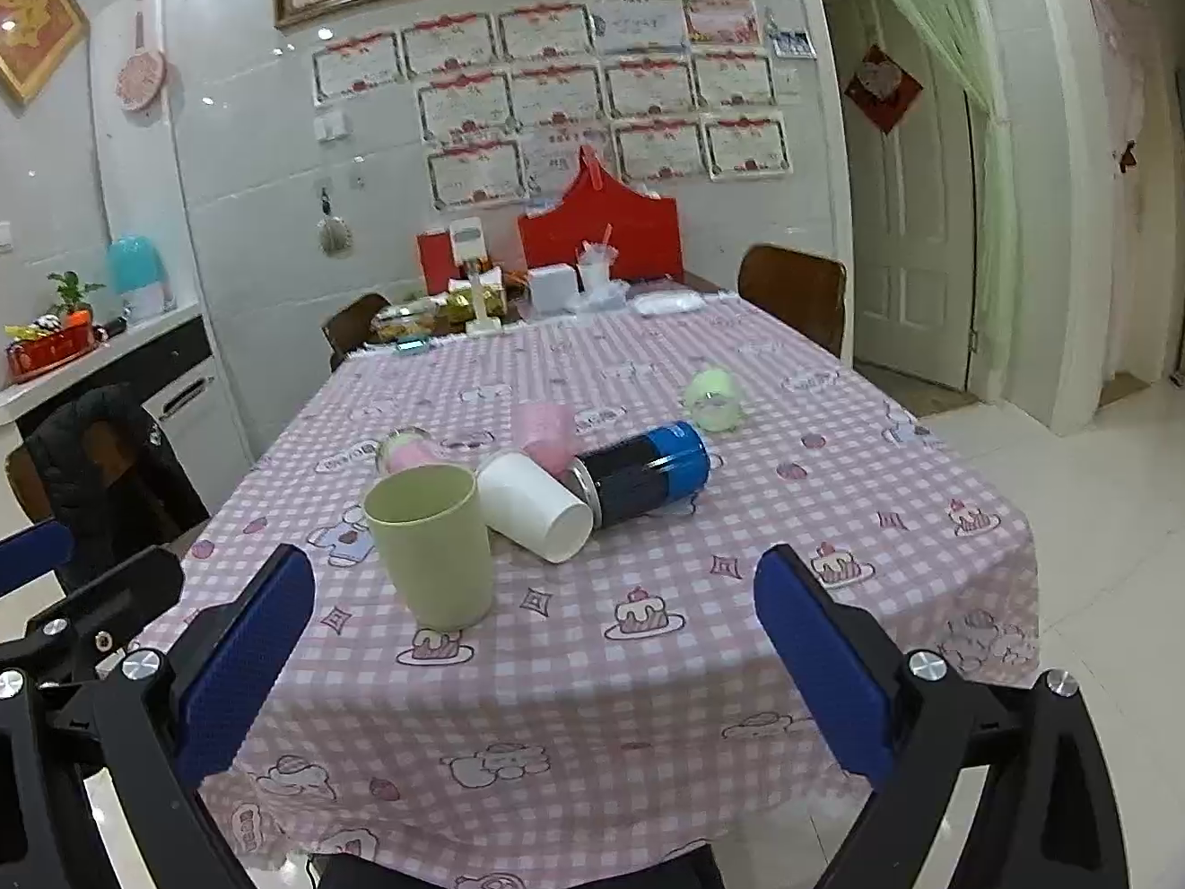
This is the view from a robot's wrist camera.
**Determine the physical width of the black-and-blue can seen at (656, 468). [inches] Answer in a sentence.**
The span of the black-and-blue can seen at (656, 468) from edge to edge is 2.5 inches.

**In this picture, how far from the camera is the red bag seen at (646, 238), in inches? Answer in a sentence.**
Relative to the camera, the red bag seen at (646, 238) sits at a depth of 54.5 inches.

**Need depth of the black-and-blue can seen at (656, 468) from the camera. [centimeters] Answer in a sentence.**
In this image, the depth of the black-and-blue can seen at (656, 468) is roughly 44.7 centimeters.

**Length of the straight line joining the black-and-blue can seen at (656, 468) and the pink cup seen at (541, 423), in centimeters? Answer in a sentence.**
Measured in 3D, the distance from the black-and-blue can seen at (656, 468) to the pink cup seen at (541, 423) is 14.5 centimeters.

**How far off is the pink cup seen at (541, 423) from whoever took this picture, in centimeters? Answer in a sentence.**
The camera is separated from the pink cup seen at (541, 423) by 55.4 centimeters.

